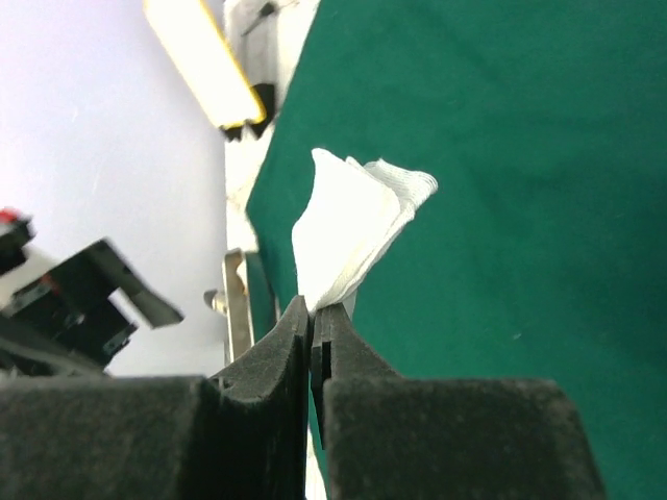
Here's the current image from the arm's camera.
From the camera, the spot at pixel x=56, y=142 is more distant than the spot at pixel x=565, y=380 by 51.9 centimetres.
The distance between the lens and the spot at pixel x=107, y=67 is 71.6 centimetres.
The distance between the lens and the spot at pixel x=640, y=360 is 16.4 centimetres.
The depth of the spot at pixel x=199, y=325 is 92.8 centimetres.
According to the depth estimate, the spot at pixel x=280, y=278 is 54.5 centimetres from the camera.
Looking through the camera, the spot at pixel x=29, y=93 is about 67.9 centimetres away.
